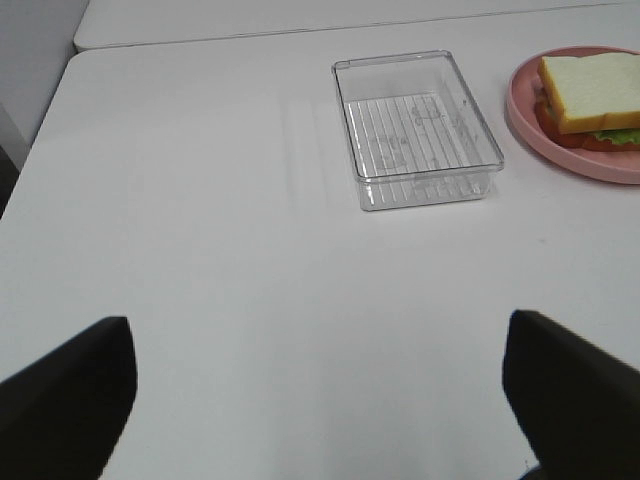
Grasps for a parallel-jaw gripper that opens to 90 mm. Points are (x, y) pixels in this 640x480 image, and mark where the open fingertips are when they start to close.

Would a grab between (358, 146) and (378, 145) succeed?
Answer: No

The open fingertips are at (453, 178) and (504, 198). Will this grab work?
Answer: No

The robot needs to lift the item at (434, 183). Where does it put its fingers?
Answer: [[327, 133], [359, 134]]

